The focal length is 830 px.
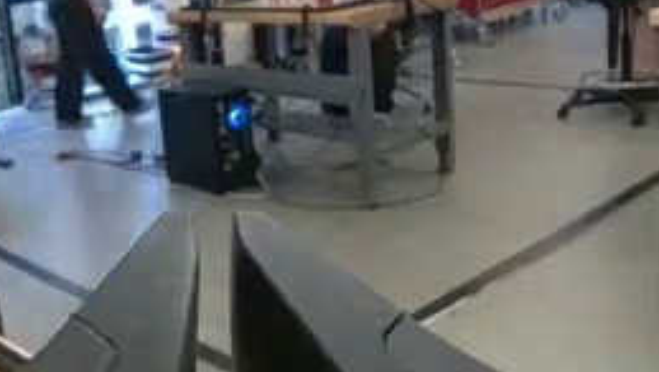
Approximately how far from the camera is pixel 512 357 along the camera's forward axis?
90.91 inches

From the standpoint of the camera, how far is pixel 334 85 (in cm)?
318.2

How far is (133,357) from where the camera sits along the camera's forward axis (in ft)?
0.219

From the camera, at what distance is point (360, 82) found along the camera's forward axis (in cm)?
312.3

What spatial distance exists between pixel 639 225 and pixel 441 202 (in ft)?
2.137

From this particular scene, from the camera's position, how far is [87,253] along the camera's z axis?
288.6 cm

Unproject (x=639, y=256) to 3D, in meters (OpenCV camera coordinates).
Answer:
(0.936, 0.207, 2.864)

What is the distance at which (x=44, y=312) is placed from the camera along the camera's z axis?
2.488 m

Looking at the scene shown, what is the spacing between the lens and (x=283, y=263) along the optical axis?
8.9 cm

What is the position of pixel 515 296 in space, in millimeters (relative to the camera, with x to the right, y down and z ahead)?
(516, 314, 2609)

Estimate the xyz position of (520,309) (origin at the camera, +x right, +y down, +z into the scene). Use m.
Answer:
(0.517, 0.342, 2.547)

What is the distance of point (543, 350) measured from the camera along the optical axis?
234.0 cm

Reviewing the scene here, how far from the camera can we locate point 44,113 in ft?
15.176
